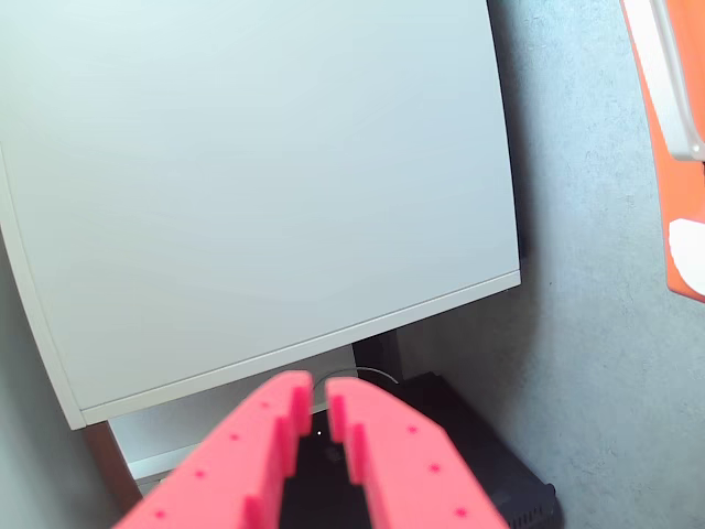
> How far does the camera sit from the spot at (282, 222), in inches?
19.1 inches
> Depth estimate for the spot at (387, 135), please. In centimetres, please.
50.5 centimetres
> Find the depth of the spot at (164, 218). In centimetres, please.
45.0 centimetres
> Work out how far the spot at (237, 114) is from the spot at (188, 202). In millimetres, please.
64 millimetres
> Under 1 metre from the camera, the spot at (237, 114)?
yes
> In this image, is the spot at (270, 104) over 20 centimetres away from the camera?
yes
